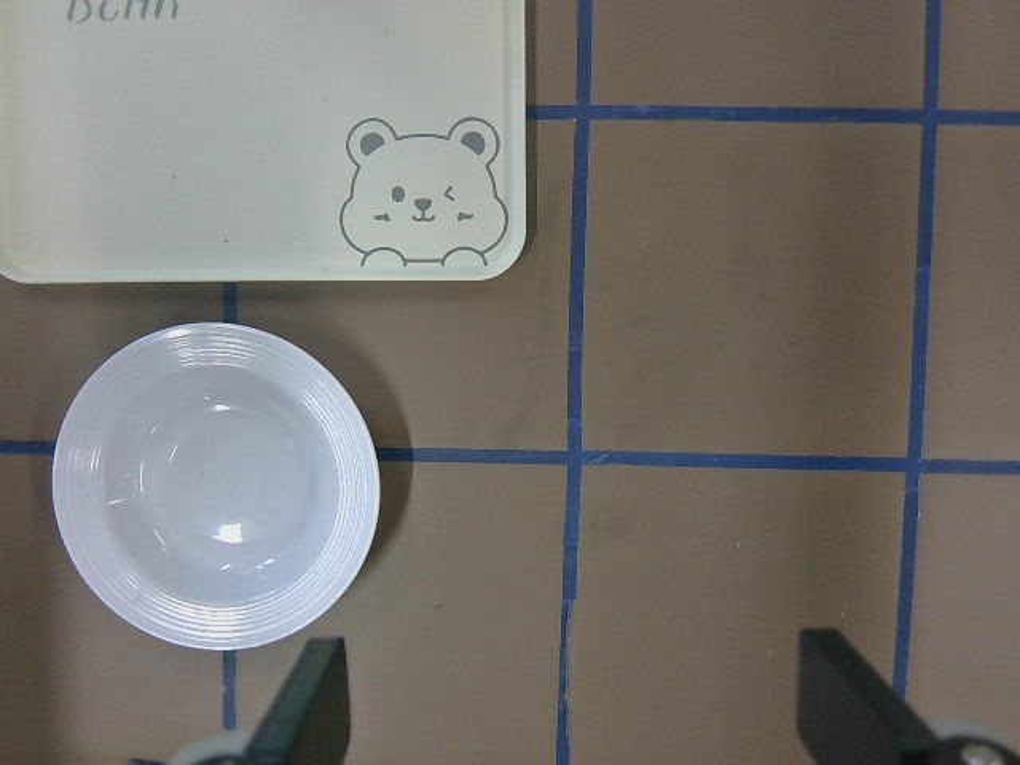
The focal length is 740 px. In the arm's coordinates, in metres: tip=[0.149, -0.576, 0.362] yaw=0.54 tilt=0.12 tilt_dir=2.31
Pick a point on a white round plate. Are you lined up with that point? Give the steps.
White round plate: pixel (217, 469)
Spot straight below the gripper: (544, 465)
Offset right in the image ≈ -0.231 m
Offset up in the image ≈ 0.002 m
Image right, in the arm's axes = (cos(yaw), sin(yaw)) = (cos(0.54), sin(0.54)) = (0.858, 0.514)
Image up, in the arm's axes = (-sin(yaw), cos(yaw)) = (-0.514, 0.858)
Move = offset right × image right + offset up × image up = -0.231 × (0.858, 0.514) + 0.002 × (-0.514, 0.858) = (-0.199, -0.117) m
New position = tip + move = (0.149, -0.576) + (-0.199, -0.117) = (-0.050, -0.693) m
Length of the move = √((-0.199)² + (-0.117)²) = 0.231 m
Lined up (within 0.02 m)? 0.231 ≥ 0.02, so no
